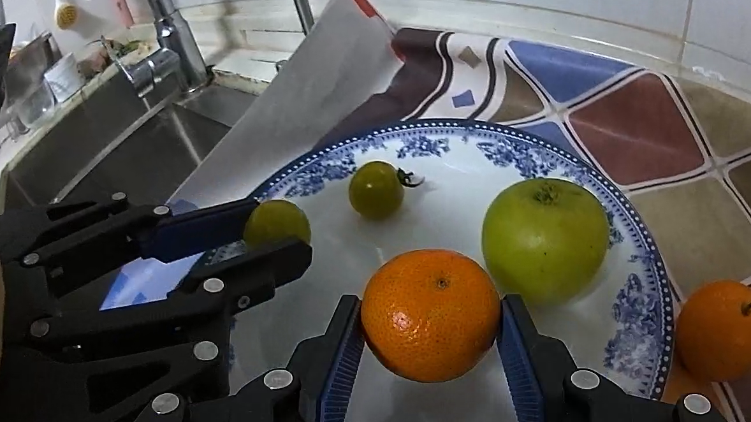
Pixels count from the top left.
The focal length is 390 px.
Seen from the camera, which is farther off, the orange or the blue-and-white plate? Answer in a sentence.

Between the orange and the blue-and-white plate, the more distant from the lens is the blue-and-white plate.

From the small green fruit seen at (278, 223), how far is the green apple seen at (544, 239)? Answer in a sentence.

In the real scene, the small green fruit and the green apple are separated by 106mm, point to point.

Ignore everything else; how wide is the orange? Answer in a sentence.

To fit around the orange, the fingers should spread 39mm.

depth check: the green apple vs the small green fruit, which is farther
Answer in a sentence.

Checking the green apple against the small green fruit, the farther from the camera turns out to be the small green fruit.

